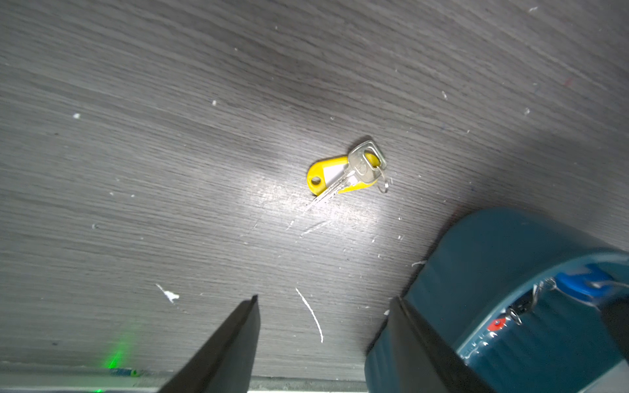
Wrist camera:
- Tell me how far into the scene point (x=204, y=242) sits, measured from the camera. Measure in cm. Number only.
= 15.4
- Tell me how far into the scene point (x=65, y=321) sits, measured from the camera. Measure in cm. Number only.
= 16.9
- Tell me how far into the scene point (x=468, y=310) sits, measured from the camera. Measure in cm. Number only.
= 12.7
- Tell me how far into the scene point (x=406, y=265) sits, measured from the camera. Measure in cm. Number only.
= 18.9
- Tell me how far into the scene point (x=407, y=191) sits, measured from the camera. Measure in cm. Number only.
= 15.7
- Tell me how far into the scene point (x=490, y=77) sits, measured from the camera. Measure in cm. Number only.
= 13.0
